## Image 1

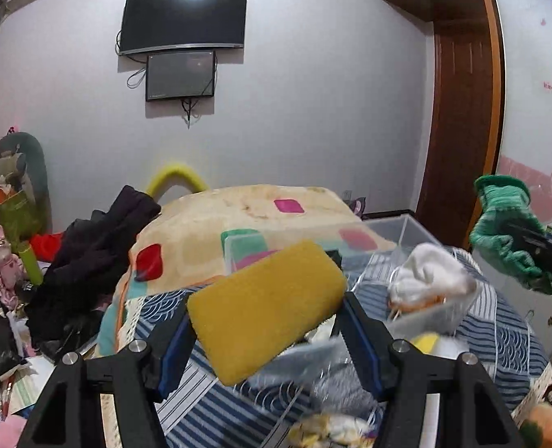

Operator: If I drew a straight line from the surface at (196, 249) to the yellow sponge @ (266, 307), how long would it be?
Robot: 49.1 cm.
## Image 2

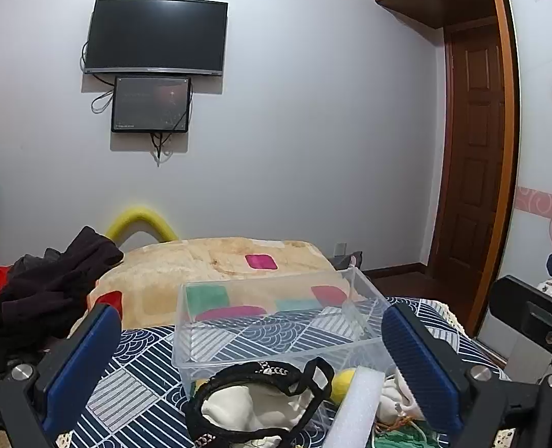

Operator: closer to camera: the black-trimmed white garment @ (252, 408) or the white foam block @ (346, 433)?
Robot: The white foam block.
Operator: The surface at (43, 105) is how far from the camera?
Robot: 121.5 cm.
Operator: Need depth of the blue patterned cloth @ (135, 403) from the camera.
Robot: 28.0 cm.
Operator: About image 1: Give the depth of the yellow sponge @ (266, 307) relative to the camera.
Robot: 9.1 cm.
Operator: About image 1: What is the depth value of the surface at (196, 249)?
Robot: 54.9 cm.
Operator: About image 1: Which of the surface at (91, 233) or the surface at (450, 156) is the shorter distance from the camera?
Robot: The surface at (91, 233).
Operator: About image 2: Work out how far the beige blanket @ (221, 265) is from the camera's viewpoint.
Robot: 87.5 cm.
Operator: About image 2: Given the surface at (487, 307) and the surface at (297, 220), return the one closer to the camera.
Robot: The surface at (487, 307).
